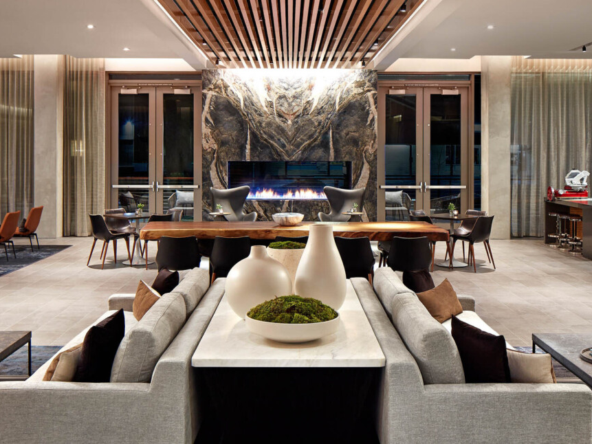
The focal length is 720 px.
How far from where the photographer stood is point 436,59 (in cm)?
1348

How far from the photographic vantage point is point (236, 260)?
7.15 m

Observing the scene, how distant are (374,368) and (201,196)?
33.1ft

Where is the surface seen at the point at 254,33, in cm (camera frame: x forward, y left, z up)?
(908, 52, 238)

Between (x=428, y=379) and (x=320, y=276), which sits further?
(x=320, y=276)

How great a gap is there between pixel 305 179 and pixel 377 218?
4.98ft

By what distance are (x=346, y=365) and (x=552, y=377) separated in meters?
0.90

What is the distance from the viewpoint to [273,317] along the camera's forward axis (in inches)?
128

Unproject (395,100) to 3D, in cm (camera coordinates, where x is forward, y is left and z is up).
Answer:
(1352, -187, 229)

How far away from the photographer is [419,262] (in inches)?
296

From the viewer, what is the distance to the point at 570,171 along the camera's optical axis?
12759 millimetres

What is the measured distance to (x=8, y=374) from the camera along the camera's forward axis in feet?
15.4

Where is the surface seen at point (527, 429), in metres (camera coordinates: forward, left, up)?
(2.97, -0.95, -0.85)

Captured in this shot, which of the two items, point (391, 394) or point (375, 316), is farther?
point (375, 316)

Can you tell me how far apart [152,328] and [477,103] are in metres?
11.4

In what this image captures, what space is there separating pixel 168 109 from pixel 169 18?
5075 millimetres

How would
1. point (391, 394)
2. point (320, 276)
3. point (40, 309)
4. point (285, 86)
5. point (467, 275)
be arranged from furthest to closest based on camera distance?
point (285, 86) → point (467, 275) → point (40, 309) → point (320, 276) → point (391, 394)

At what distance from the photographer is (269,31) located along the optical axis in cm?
860

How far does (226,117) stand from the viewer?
12951mm

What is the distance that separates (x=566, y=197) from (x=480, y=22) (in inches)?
178

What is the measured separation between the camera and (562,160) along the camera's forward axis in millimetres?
13338

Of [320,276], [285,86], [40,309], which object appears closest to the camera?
[320,276]

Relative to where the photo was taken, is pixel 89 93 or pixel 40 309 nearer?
pixel 40 309
